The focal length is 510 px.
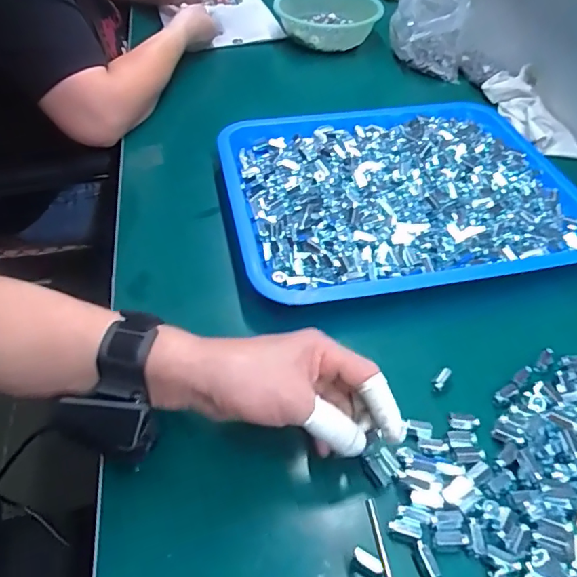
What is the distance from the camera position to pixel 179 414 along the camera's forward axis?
41.3cm

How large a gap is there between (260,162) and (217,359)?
1.098 ft

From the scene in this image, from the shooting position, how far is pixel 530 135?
66.4cm

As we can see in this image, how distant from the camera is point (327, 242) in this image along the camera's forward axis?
49.8cm

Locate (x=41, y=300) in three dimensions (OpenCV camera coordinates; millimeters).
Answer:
(-179, 7, 367)

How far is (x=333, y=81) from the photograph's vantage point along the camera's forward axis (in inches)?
33.37

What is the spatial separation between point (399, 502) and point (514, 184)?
37.2 centimetres

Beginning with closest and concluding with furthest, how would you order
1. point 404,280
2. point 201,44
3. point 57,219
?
point 404,280, point 201,44, point 57,219

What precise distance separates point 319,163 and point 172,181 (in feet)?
0.612

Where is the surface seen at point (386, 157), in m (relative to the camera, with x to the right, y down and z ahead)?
(0.111, -0.151, 0.570)

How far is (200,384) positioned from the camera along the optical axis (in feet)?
1.132

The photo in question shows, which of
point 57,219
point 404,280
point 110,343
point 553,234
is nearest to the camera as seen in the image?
point 110,343

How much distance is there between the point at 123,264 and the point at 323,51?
0.554m

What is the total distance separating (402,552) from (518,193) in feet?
1.273

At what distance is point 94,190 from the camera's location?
0.872m

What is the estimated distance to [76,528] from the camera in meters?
0.459

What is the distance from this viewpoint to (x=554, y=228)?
21.32 inches

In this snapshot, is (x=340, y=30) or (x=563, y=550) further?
(x=340, y=30)

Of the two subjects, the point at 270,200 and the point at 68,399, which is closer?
the point at 68,399

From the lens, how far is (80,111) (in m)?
0.587

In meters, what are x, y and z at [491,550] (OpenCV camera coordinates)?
(0.132, 0.168, 0.363)

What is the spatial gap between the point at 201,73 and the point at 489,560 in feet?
2.465

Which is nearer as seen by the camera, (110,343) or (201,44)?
(110,343)
